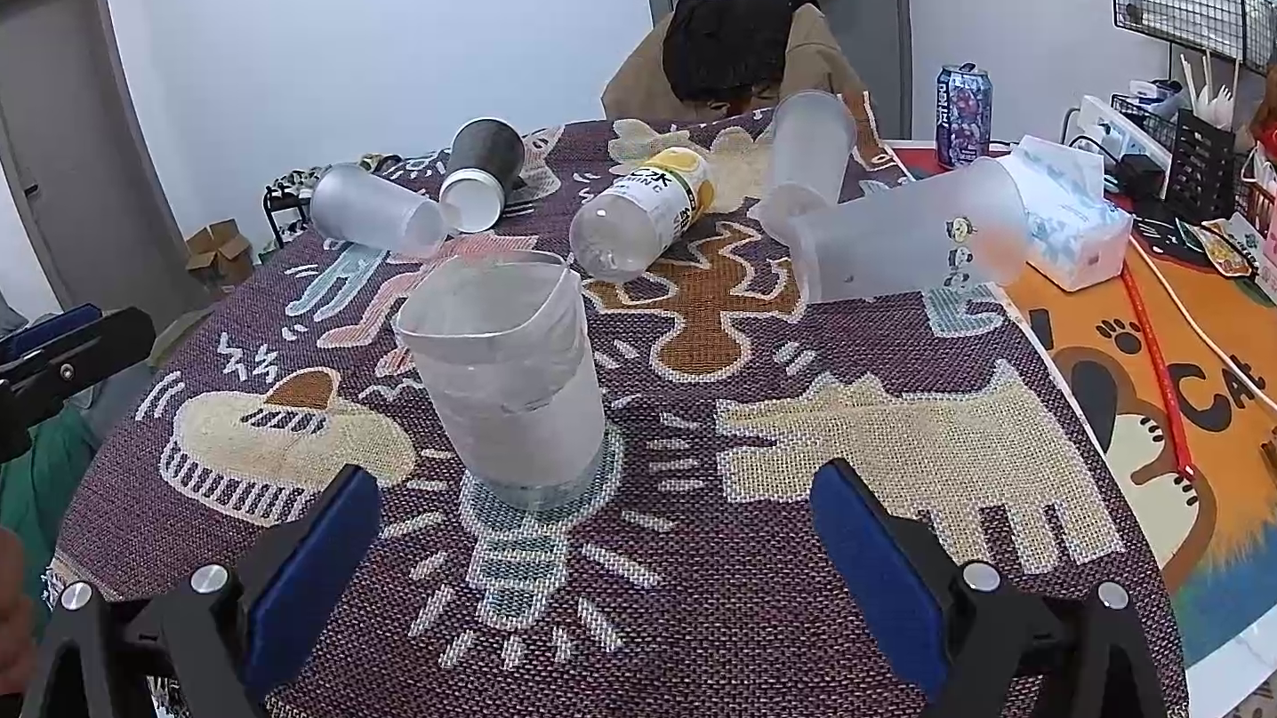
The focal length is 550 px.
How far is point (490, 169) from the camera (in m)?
0.510
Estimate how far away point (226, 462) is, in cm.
29.0
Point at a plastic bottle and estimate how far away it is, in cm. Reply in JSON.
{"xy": [642, 215], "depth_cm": 36.7}
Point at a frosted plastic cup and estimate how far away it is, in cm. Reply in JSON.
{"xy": [509, 379], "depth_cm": 18.6}
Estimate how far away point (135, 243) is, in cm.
200.1
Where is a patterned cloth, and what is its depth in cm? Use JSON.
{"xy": [682, 633], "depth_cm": 17.5}
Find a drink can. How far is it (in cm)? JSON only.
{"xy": [964, 117], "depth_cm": 44.5}
